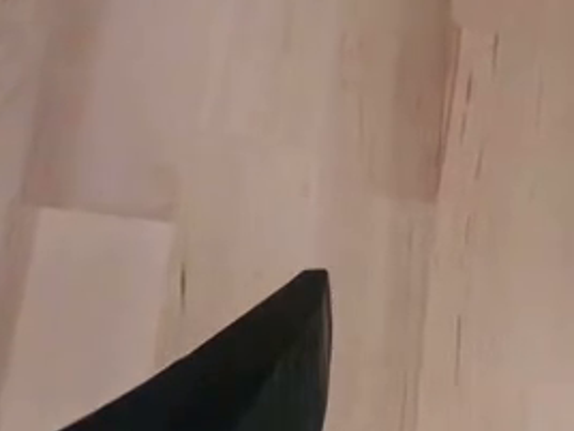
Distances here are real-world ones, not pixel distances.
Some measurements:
Input: Compute the norm of the vector from the point at (x=420, y=144) to the point at (x=478, y=16). Reply in plain English.
Output: approx 6.0cm
Input: The point at (x=112, y=348) or the point at (x=538, y=18): which one is farther away from the camera? Reply in plain English.
Output: the point at (x=538, y=18)
Input: Please determine how far apart the point at (x=232, y=269) and the point at (x=50, y=376) are. Reply in plain English.
Output: About 6.2cm apart.
Input: Camera-to-point at (x=50, y=376) range? Reply in plain English.
Output: Looks like 22.6cm.
Input: Can you tell how far the point at (x=232, y=269) is from the camera? Reply in plain English.
Output: The depth is 24.0cm.
